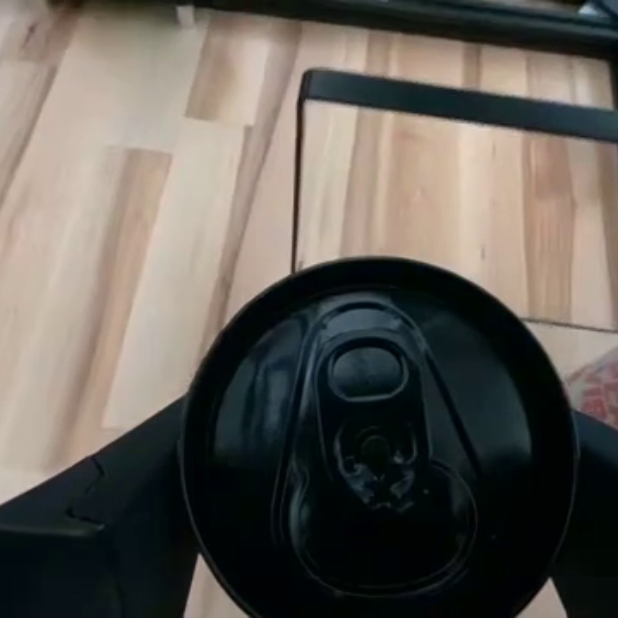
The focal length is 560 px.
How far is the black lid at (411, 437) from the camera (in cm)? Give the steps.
Actual size ≈ 5.8 cm
Opposite edges: (184, 437), (574, 437)
Size in the image = 574 - 184 = 390 px
Distance = focal length * actual size / size in the image = 560 * 5.8 / 390 = 8.3 cm
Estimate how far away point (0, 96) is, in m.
0.369
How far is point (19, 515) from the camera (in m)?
0.059
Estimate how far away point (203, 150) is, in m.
0.360
